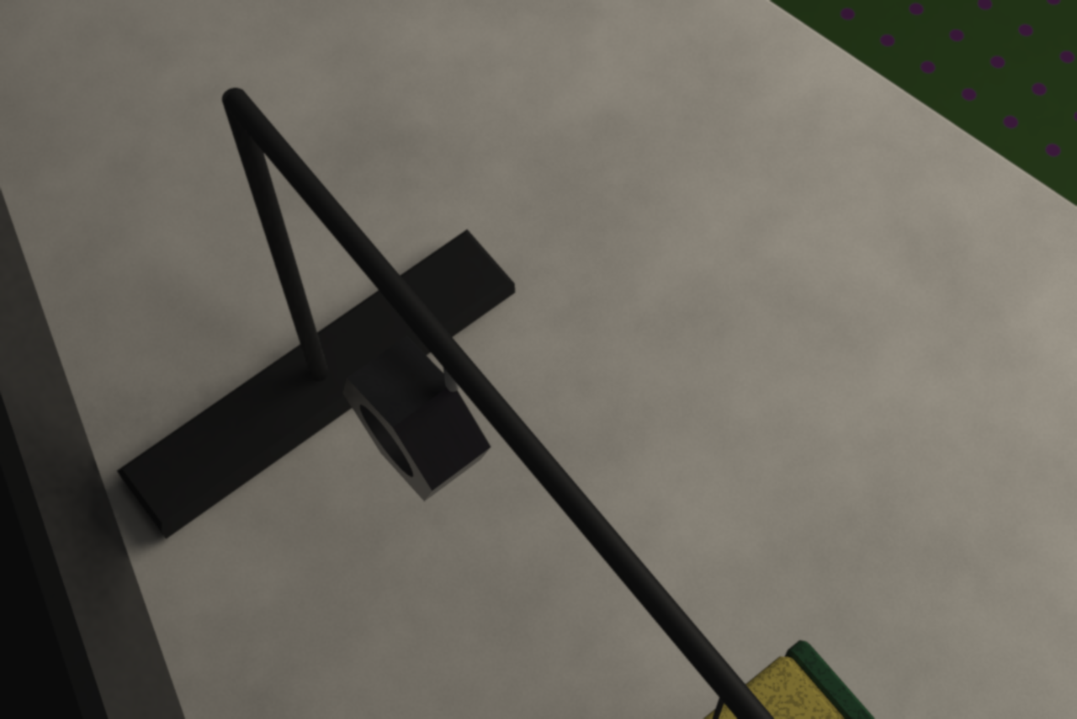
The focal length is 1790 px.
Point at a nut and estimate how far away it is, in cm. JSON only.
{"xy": [416, 418], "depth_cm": 47.6}
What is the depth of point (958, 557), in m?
0.643
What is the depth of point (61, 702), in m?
0.623
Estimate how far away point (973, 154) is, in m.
0.712
